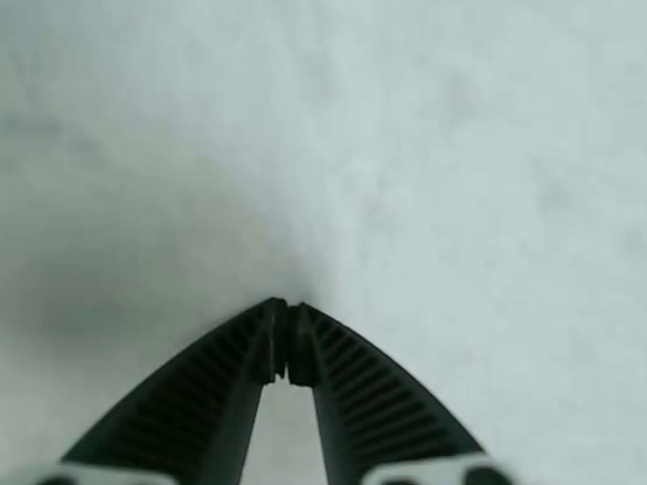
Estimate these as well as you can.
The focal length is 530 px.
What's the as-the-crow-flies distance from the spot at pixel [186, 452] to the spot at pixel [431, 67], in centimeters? approx 7.6cm
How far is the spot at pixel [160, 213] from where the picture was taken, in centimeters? About 10.6cm.
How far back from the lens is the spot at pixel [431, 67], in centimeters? I'd estimate 9.4cm.
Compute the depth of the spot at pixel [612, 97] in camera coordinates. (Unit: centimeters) The spot at pixel [612, 97] sits about 10.0cm away.
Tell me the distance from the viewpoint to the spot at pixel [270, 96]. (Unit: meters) The spot at pixel [270, 96] sits about 0.096m away.
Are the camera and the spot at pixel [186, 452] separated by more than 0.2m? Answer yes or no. no
